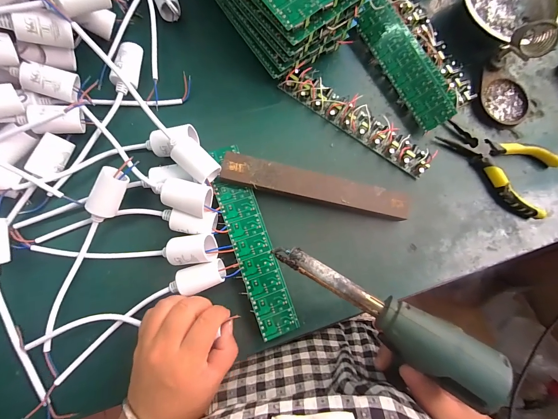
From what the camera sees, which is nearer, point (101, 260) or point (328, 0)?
point (328, 0)

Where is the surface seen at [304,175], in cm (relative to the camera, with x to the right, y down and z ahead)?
(2.7, -3.6, 29.1)

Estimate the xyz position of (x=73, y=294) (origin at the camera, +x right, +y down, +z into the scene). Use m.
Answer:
(-0.207, 0.085, 0.282)

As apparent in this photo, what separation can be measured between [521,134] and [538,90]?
0.068 m

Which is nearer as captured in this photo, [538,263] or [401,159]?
[401,159]

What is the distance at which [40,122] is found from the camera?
270 mm

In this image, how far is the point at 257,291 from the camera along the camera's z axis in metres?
0.279

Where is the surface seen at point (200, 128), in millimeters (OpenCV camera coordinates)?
(-91, -94, 320)

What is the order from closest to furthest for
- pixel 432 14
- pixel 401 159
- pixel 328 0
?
pixel 328 0
pixel 401 159
pixel 432 14

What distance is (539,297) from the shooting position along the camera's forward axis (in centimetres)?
73.3

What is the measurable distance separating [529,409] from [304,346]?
95.4 centimetres

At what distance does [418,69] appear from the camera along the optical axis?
0.316 m

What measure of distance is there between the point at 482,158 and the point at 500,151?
23 millimetres

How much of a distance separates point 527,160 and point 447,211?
0.407ft

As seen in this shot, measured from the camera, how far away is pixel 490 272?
0.765 meters

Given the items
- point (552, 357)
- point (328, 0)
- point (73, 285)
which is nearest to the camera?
point (328, 0)

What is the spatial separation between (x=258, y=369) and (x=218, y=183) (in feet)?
0.642

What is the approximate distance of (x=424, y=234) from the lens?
31.9 cm

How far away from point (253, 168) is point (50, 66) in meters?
0.228

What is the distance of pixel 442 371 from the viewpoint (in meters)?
0.189

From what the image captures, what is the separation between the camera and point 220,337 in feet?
0.849

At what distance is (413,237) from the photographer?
0.318 metres

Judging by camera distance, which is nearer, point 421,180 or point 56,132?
point 56,132
